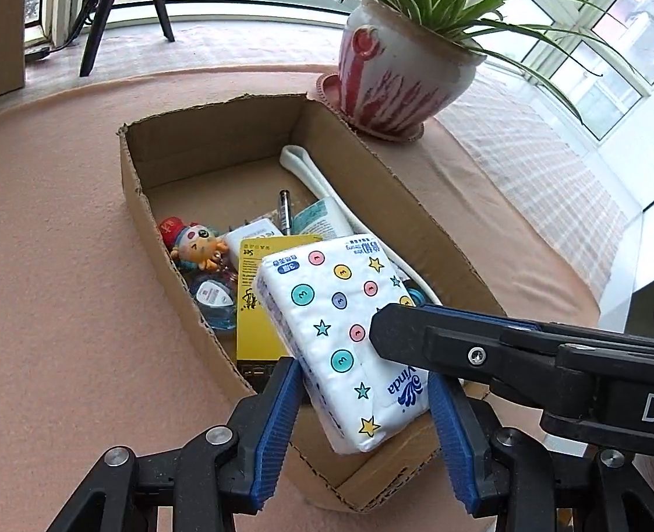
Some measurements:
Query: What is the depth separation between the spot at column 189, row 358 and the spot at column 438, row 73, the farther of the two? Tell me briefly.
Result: Something like 111 mm.
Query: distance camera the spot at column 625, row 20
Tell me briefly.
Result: 916 mm from the camera.
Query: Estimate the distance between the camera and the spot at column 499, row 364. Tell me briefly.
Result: Approximately 76 mm.
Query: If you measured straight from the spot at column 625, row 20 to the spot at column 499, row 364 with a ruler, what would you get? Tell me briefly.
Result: ~1958 mm
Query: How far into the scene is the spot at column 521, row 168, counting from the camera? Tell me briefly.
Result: Roughly 550 mm.
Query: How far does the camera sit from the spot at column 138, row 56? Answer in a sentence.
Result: The depth is 349 mm.
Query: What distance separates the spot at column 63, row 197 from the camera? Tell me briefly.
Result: About 217 mm from the camera.
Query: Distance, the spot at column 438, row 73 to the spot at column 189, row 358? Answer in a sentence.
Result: I get 332 mm.
